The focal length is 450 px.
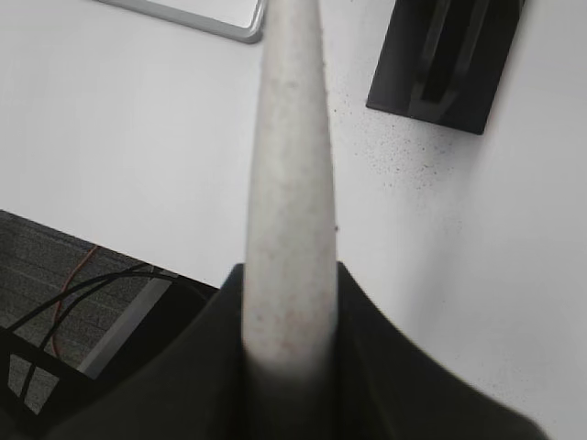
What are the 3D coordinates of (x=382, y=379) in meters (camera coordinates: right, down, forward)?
(0.013, 0.027, 0.069)

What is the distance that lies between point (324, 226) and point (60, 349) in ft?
4.33

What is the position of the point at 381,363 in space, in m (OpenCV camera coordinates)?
(0.014, 0.026, 0.073)

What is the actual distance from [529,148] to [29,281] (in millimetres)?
1211

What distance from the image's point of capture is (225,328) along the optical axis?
8.6 centimetres

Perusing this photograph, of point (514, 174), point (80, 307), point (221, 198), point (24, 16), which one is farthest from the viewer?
point (80, 307)

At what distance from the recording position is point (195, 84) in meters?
0.34

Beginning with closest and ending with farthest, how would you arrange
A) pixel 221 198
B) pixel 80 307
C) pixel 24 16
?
pixel 221 198, pixel 24 16, pixel 80 307

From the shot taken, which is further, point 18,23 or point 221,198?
point 18,23

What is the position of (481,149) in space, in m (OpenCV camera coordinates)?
(0.124, -0.035, 0.300)

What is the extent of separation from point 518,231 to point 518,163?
4.4 cm

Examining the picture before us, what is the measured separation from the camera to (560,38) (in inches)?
11.27

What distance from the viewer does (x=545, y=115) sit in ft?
0.95

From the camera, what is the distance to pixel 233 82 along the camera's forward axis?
0.34 meters

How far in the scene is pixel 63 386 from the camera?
535 mm

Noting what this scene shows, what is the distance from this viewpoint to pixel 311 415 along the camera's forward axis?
88 millimetres

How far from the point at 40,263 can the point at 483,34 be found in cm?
116.7

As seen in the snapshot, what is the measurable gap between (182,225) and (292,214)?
0.925ft

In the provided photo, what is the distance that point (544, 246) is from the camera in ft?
0.97

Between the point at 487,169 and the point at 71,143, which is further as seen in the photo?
the point at 71,143

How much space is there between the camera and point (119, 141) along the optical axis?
36.0cm

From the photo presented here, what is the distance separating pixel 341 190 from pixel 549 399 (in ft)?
0.64

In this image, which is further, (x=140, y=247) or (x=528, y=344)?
(x=140, y=247)
